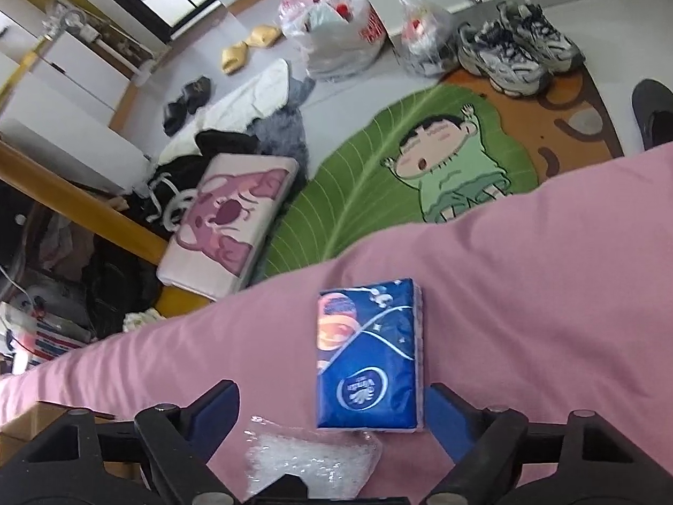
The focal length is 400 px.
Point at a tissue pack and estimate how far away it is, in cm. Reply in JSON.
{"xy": [368, 328], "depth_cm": 17.8}
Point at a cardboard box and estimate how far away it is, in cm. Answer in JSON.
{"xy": [12, 442], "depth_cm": 27.1}
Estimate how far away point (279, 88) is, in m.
1.14
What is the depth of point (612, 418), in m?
0.12
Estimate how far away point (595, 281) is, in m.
0.15
